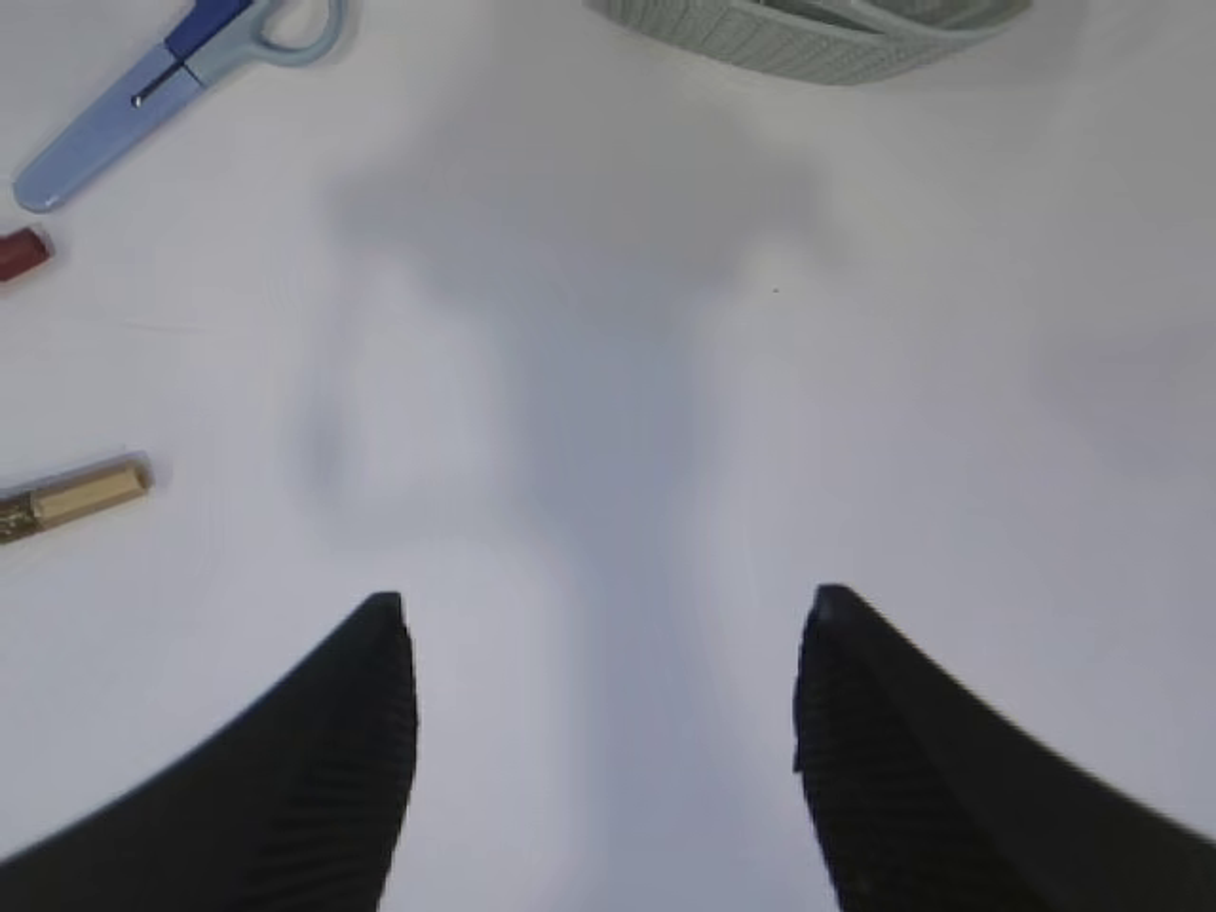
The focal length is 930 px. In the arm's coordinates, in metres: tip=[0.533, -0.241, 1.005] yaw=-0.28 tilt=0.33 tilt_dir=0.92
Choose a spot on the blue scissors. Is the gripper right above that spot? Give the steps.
Blue scissors: at (217, 38)
Spot straight below the gripper: (517, 420)
Gap right in the image ≈ -0.094 m
Gap up in the image ≈ 0.127 m
Image right, in the arm's axes = (cos(yaw), sin(yaw)) = (cos(-0.28), sin(-0.28)) = (0.961, -0.276)
Image up, in the arm's axes = (-sin(yaw), cos(yaw)) = (0.276, 0.961)
Move = gap right · image right + gap up · image up = -0.094 · (0.961, -0.276) + 0.127 · (0.276, 0.961) = (-0.055, 0.148) m
New position = tip + move = (0.533, -0.241) + (-0.055, 0.148) = (0.478, -0.093) m
Distance to move = √((-0.055)² + 0.148²) = 0.158 m
Lined up (within 0.02 m)? 0.158 ≥ 0.02, so no
